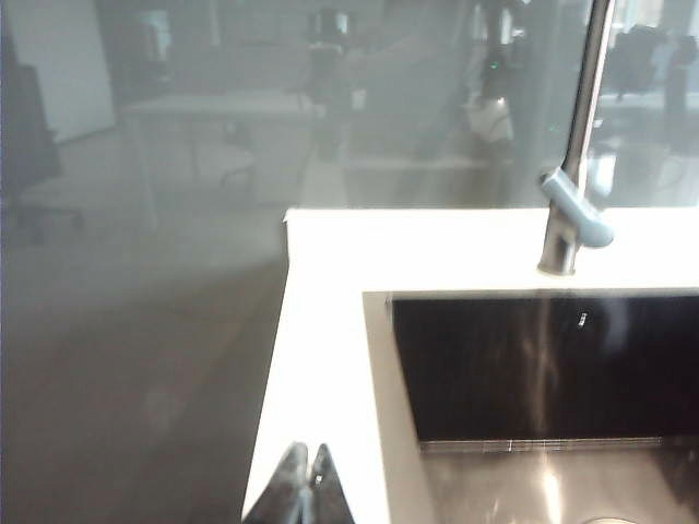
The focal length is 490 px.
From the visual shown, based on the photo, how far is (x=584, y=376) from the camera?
574 mm

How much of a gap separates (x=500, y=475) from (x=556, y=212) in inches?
12.01

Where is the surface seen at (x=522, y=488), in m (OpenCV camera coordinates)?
(0.179, 0.247, 0.545)

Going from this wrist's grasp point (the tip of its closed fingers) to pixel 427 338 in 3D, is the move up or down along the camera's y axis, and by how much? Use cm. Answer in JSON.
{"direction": "down", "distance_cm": 4.5}

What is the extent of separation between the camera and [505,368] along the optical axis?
0.563 m

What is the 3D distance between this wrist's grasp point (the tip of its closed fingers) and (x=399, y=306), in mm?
435

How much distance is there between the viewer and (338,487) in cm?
8.3

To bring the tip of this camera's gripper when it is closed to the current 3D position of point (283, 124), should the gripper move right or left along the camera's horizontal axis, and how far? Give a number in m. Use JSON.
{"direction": "left", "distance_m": 0.083}

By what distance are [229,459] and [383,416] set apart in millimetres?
525

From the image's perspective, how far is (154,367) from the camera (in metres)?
0.709

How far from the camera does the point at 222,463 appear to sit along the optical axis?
0.779m

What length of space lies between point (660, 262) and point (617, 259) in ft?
0.167

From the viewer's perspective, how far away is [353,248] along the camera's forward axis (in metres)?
0.662

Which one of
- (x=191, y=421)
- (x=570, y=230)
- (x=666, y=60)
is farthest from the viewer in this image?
(x=191, y=421)

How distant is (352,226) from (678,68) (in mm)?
447

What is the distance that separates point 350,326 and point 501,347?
19.2 centimetres

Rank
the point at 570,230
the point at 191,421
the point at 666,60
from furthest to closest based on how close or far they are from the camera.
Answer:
the point at 191,421, the point at 666,60, the point at 570,230

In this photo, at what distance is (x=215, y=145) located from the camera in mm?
608

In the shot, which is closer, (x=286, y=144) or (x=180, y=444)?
(x=286, y=144)

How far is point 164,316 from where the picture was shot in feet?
2.236

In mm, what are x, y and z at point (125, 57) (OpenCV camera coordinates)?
(-265, -233, 564)

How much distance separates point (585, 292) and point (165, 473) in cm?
66.6

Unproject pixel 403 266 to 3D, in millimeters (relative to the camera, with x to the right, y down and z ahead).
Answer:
(56, 5, 618)

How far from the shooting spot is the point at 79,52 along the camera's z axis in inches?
21.99

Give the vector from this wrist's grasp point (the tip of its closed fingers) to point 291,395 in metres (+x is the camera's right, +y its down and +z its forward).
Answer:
(-0.041, 0.060, 0.272)

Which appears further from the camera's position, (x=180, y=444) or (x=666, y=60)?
(x=180, y=444)
